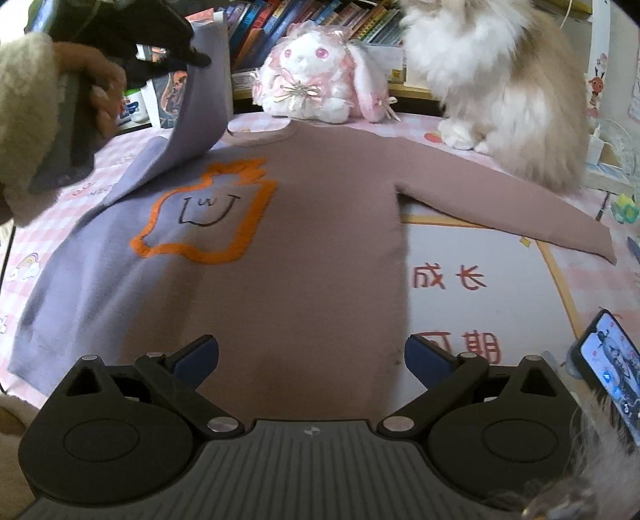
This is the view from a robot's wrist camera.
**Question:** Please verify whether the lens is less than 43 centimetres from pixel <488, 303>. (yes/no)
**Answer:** yes

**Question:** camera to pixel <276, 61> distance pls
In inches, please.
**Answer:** 16.3 inches

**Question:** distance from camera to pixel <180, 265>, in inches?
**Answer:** 9.2 inches

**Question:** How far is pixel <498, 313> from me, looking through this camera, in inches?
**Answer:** 7.5 inches

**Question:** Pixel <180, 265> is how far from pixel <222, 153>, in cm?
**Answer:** 21.7 centimetres

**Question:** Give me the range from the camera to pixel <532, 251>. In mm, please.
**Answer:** 228 millimetres

